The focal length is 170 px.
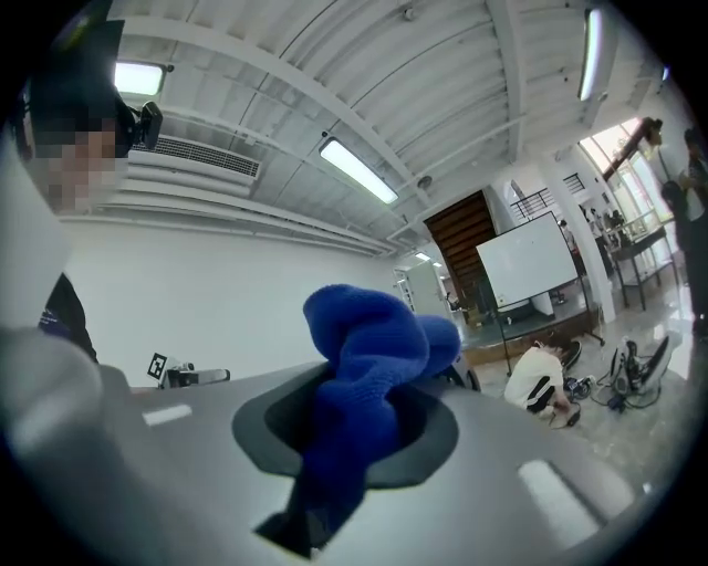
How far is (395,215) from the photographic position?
257.4 cm

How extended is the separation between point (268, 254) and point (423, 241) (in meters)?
3.519

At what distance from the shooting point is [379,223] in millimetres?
3069

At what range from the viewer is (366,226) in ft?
10.000

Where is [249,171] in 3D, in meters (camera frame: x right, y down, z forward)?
(-0.922, -0.984, 1.204)

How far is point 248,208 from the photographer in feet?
4.760

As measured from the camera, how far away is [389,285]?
12.791ft

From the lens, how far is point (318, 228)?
230.1cm

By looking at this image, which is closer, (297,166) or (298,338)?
(297,166)

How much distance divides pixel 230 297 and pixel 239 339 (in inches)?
17.42

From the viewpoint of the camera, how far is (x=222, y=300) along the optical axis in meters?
1.449

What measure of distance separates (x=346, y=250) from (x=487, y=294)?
346.0 centimetres

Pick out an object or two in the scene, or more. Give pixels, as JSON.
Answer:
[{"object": "cloth", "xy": [371, 355]}]

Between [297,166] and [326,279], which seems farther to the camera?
[326,279]

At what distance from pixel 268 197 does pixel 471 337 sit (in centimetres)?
391.0

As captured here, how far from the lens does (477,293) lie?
372.6 cm

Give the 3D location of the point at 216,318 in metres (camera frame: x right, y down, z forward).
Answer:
(-1.324, 0.366, 1.347)

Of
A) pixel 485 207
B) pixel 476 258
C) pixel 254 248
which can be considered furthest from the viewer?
pixel 476 258
